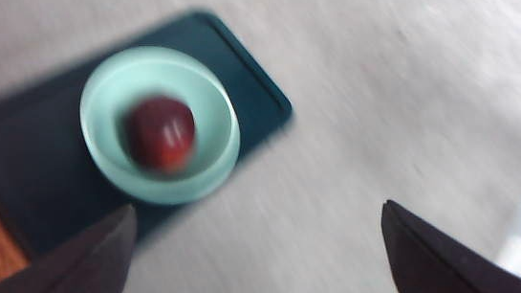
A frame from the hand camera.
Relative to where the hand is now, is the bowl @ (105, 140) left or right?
left

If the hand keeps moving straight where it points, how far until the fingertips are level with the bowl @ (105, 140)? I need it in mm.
roughly 227 millimeters

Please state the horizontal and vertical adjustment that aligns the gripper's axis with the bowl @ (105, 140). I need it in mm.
left 131 millimeters / down 80 millimeters

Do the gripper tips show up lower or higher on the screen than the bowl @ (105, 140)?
lower

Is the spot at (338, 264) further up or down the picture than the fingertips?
down

